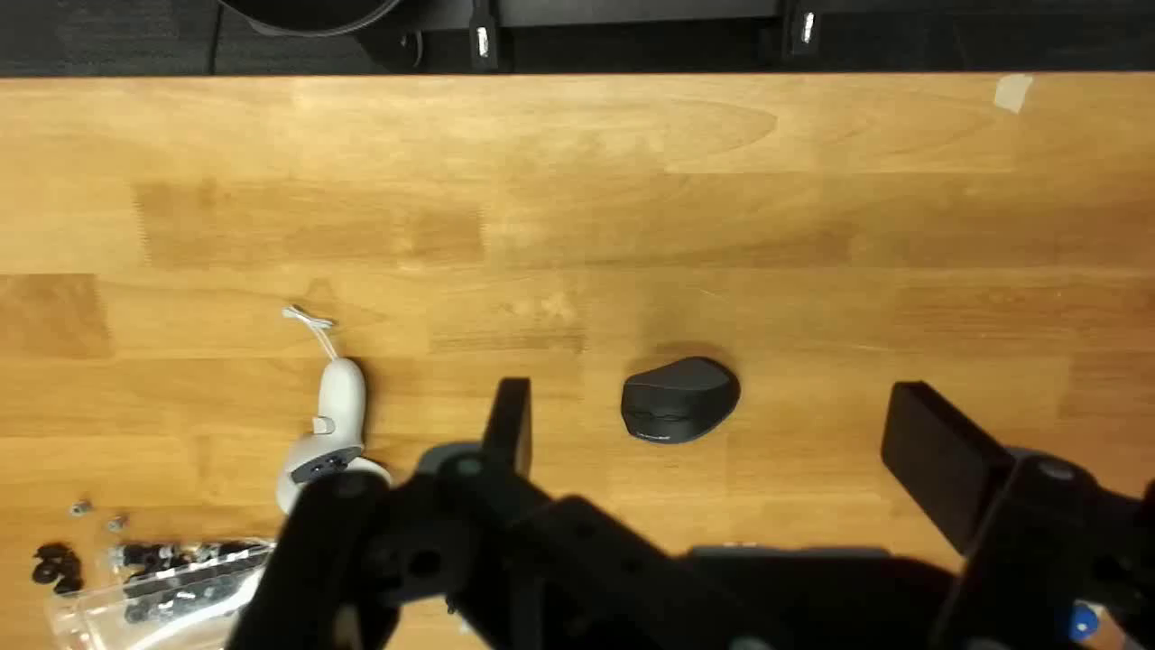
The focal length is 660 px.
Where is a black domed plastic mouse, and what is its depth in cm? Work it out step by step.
Pixel: (679, 398)
Edges: (624, 420), (738, 382)
Apparent size = sqrt((738 - 624)^2 + (420 - 382)^2) = 120 px
Actual size ≈ 10.4 cm
Depth = focal length * actual size / apparent size = 660 * 10.4 / 120 = 57.2 cm
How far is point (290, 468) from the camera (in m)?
0.557
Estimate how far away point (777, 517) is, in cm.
63.9
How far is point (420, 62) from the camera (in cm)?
130.0
